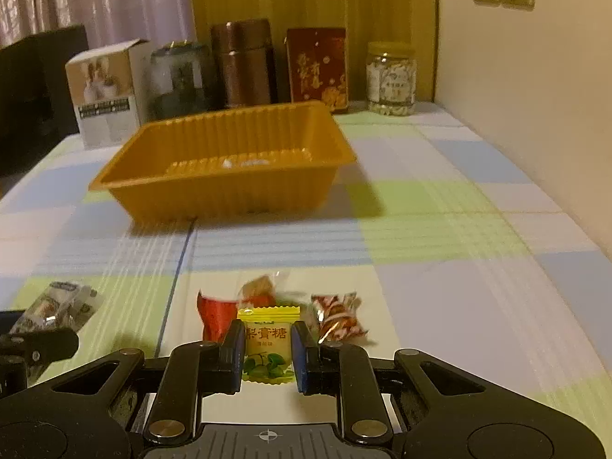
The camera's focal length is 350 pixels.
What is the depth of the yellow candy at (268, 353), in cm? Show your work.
Real size ~ 2.9 cm
Edge pixels: (268, 306), (268, 383)
Size in pixels = 383 - 306 = 77 px
Depth = focal length * real size / size in pixels = 350 * 2.9 / 77 = 13.2 cm
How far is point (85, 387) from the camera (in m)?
0.073
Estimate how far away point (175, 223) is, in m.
0.374
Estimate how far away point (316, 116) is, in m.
0.450
